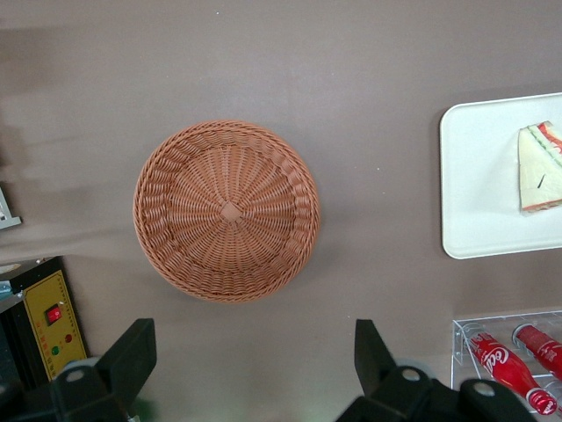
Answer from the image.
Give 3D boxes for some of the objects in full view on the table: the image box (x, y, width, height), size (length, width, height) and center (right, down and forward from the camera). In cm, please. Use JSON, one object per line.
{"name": "round wicker basket", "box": [133, 120, 187, 182], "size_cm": [28.1, 27.9, 5.7], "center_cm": [-8.7, 0.2, 56.2]}

